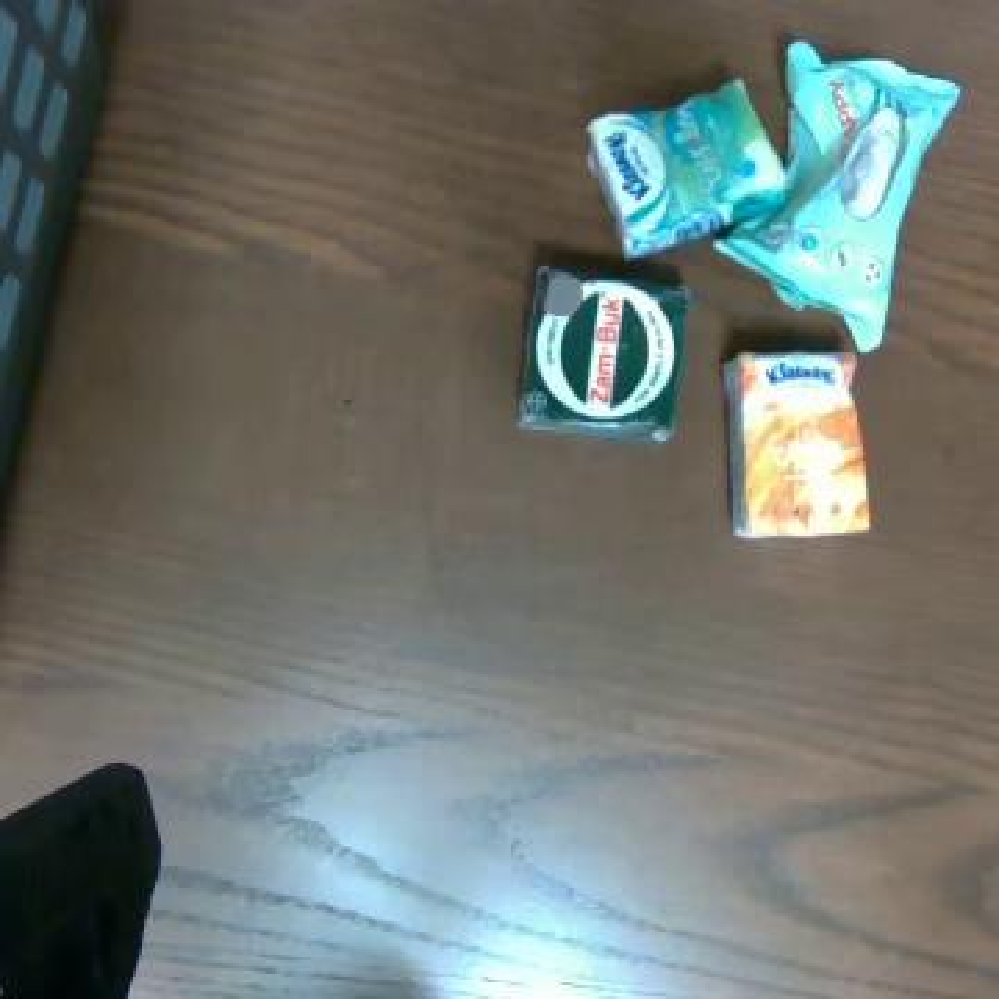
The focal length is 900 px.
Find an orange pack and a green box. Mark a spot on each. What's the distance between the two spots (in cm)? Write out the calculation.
Orange pack: pixel (795, 425), depth ≈ 35.6 cm
Green box: pixel (611, 320), depth ≈ 36.2 cm
Gap in the image plane ≈ 8.4 cm
Depth gap = 36.2 − 35.6 = 0.6 cm
Distance = √(gap in the image plane² + depth gap²) = √(8.4² + 0.6²) = 8.4 cm
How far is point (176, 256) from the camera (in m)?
0.372
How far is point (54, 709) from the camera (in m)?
0.356
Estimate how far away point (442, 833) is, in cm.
36.7
